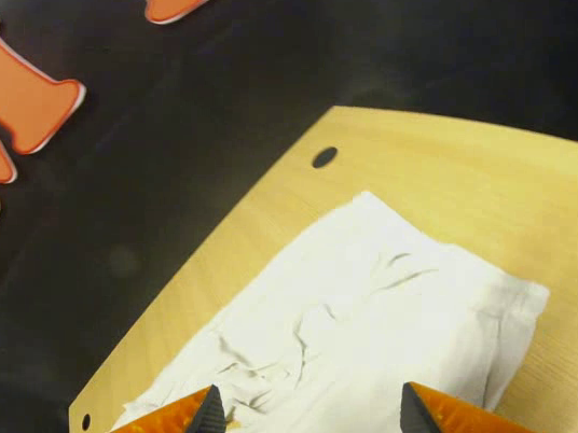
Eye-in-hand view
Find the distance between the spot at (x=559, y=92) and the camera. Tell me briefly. From where the picture was taken, the spot at (x=559, y=92) is about 509 millimeters away.
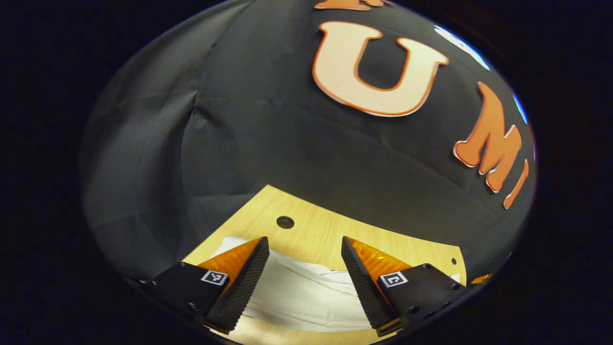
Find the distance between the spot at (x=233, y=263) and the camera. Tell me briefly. From where the picture was taken, the spot at (x=233, y=263) is about 88 millimeters away.
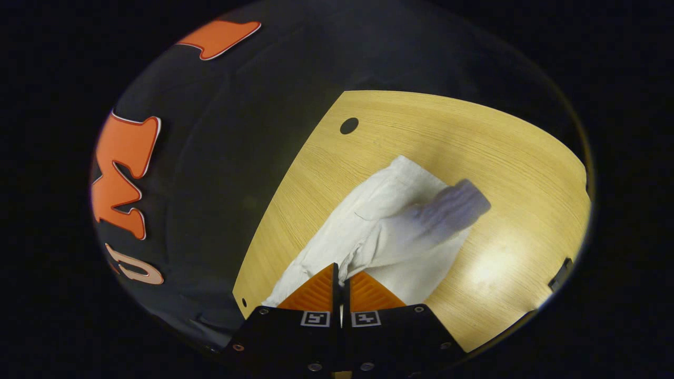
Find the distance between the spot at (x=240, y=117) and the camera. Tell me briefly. From where the picture was taken, the spot at (x=240, y=117) is about 302 millimeters away.
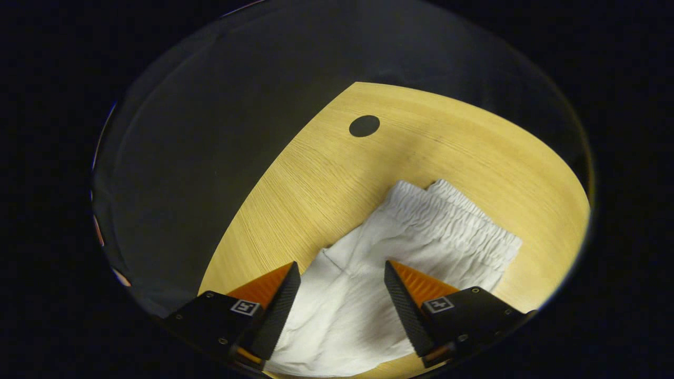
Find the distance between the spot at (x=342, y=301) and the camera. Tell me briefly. From where the picture was taken, the spot at (x=342, y=301) is about 157 millimeters away.
